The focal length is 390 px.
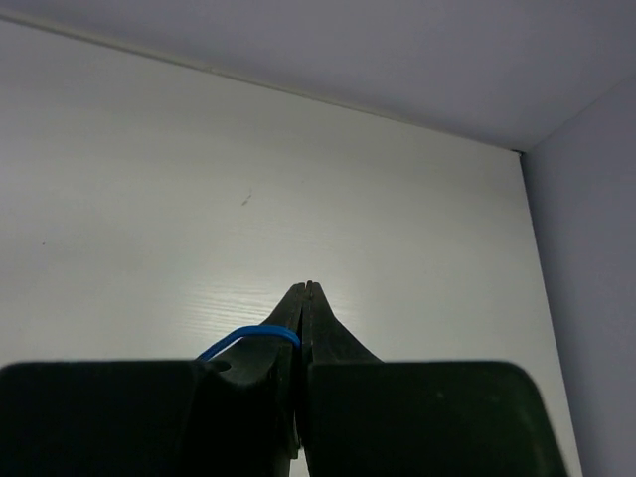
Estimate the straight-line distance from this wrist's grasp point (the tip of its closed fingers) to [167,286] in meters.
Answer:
0.314

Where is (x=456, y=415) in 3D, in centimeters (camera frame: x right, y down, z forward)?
(1.1, 1.4, 3.1)

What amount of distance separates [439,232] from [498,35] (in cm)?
26.4

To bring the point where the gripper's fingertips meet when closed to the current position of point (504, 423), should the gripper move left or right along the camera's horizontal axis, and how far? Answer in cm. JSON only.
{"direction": "right", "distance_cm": 2.0}

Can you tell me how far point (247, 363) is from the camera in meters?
0.076

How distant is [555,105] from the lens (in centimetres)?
59.6

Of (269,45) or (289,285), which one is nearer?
(289,285)

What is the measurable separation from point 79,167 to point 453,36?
48.1 centimetres

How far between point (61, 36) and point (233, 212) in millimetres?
320

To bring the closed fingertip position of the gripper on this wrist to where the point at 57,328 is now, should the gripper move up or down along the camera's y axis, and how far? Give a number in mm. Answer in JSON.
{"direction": "down", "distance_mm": 64}

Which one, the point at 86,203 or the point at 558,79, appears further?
the point at 558,79

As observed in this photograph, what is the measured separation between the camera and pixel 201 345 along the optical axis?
0.407 meters

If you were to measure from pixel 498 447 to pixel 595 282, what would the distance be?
61.9cm

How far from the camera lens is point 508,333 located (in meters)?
0.531

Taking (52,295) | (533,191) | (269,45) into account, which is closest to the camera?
(52,295)

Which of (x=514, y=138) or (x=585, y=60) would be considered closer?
(x=585, y=60)

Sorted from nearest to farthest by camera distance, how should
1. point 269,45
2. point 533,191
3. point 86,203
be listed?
point 86,203 < point 269,45 < point 533,191

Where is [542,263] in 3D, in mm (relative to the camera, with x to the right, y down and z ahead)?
(350, 35, 615)

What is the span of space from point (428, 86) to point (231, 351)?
58.2 centimetres

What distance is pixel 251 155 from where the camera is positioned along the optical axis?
517mm

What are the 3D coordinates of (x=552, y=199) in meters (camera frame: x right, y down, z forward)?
(0.371, -0.067, 0.623)

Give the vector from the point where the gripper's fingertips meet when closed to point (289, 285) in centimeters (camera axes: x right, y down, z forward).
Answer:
(-3.0, 3.3, 31.3)

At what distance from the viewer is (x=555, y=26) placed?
0.479 metres

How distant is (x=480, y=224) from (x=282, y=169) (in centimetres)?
31.0

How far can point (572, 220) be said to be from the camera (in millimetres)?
579

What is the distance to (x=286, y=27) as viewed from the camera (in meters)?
0.501

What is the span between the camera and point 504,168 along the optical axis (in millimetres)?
662
